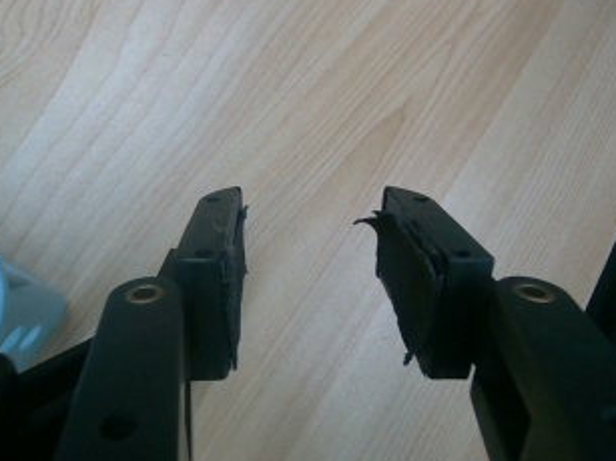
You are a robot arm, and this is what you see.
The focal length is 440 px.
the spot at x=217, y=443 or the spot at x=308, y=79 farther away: the spot at x=308, y=79
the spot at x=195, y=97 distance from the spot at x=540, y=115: 171mm
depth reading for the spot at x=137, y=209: 171mm
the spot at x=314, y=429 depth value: 168mm
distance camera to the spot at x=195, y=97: 187mm
